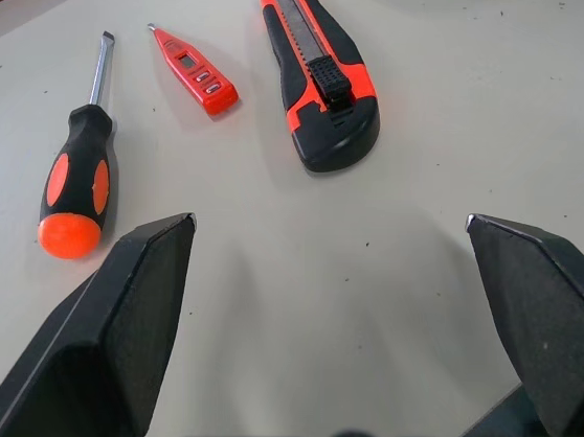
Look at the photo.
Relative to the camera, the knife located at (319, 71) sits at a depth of 15.6 centimetres.
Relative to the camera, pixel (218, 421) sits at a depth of 10.8 centimetres.
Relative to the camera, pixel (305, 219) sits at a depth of 13.6 centimetres.
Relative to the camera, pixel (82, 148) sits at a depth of 16.3 centimetres.
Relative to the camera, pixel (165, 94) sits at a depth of 18.6 centimetres.
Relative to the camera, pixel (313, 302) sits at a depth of 12.1 centimetres.
